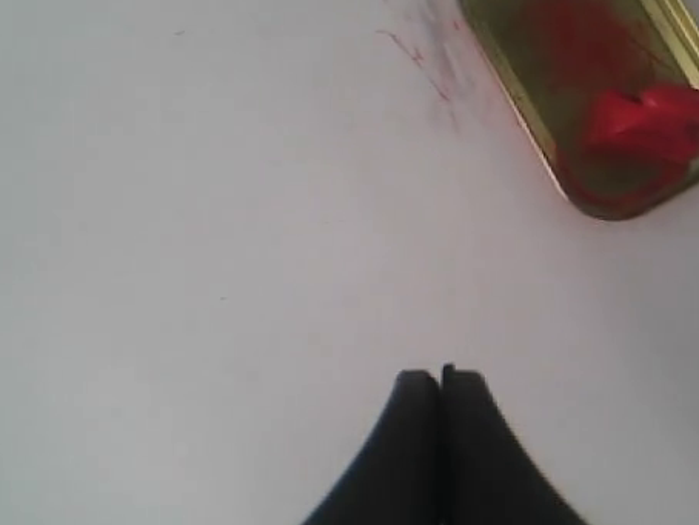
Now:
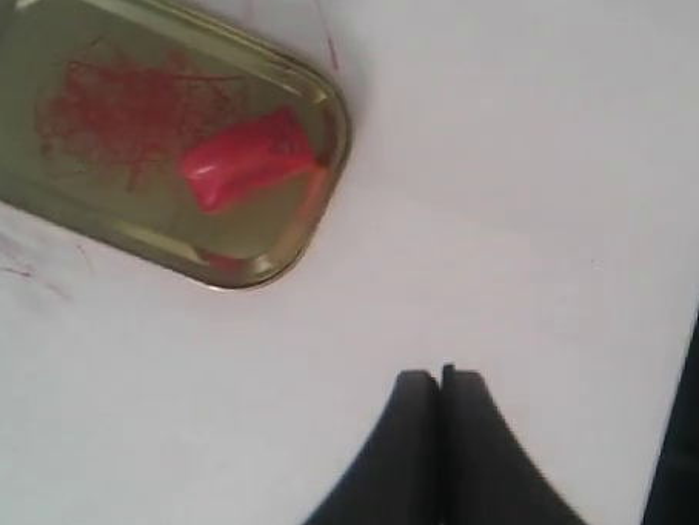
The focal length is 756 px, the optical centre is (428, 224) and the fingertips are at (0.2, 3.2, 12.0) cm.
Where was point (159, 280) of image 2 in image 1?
[522, 164]
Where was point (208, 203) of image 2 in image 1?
[597, 135]
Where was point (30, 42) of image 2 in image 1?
out of view
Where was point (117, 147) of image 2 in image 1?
[562, 56]
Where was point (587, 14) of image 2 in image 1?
out of view
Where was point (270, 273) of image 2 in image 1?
[604, 213]
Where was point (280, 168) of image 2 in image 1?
[665, 147]
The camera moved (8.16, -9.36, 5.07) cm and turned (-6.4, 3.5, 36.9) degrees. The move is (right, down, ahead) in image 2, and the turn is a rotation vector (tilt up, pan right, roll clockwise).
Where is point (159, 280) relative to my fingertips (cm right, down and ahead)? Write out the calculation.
Match in image 1: (522, 164)
Lens distortion: small
Without the rotation = (522, 164) rotated by (6.4, -3.5, -36.9) degrees = (398, 53)
Parallax in x = 398 - 159 = 239 px
Pixels from centre = 398 - 428 = -30 px
Depth = (focal length · move right - pixels from centre · move ahead) / parallax = (756 · 8.16 - (-30) · 5.07) / 239 = (6168.96 - (-152.1)) / 239 = 6321.06 / 239 = 26.4 cm
Right of the camera = (x - centre x) · depth / focal length = (159 - 428) · 26.4 / 756 = -9.4 cm
Down from the camera = (y - centre y) · depth / focal length = (280 - 224) · 26.4 / 756 = 2.0 cm
From the fingertips = (right, down, depth) - fingertips = (-9.4, 2.0, 26.4) - (0.2, 3.2, 12.0) = (-9.6, -1.2, 14.4) cm
Between the fingers? no
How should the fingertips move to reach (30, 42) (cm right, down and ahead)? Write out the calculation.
Match in image 1: out of view, so can't triangulate
Depth by eye ≈ 26.6 cm
Right of the camera ≈ -13.8 cm
Down from the camera ≈ -6.3 cm
From the fingertips = (right, down, depth) - fingertips = (-13.8, -6.3, 26.6) - (0.2, 3.2, 12.0) = (-14.0, -9.5, 14.6) cm
Between the fingers? no
